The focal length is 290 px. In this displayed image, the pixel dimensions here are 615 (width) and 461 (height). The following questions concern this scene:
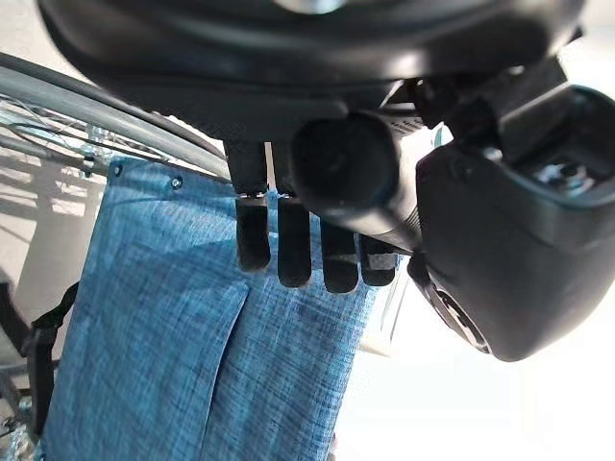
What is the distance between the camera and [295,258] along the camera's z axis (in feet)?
0.499

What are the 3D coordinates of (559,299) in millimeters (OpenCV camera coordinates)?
(50, 12, 61)

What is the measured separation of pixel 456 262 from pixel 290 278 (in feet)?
0.309

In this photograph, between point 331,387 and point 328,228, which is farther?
point 331,387

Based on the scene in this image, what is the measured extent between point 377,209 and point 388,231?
0.018 meters

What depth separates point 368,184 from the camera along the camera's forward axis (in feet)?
0.231

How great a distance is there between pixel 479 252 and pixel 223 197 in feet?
0.987

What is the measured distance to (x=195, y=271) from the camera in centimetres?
29.8

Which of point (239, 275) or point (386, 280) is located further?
point (239, 275)

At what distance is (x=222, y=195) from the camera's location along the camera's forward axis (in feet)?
1.065

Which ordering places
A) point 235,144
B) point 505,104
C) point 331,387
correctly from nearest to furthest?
point 505,104
point 235,144
point 331,387

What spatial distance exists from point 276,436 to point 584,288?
247 millimetres

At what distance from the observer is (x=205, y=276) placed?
11.49 inches

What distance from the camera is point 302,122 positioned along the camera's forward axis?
7.2cm

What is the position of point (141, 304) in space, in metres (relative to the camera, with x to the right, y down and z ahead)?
(-0.194, 0.068, 0.315)

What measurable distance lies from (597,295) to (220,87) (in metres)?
0.087

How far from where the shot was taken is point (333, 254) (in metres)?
0.149

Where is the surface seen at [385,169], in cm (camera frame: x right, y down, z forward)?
(1.6, -1.8, 7.1)

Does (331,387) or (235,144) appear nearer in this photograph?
(235,144)

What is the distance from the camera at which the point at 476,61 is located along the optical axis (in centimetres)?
5.0

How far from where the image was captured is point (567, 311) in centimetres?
6.3

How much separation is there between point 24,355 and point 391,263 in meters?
0.766

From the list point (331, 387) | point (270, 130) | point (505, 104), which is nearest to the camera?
point (505, 104)
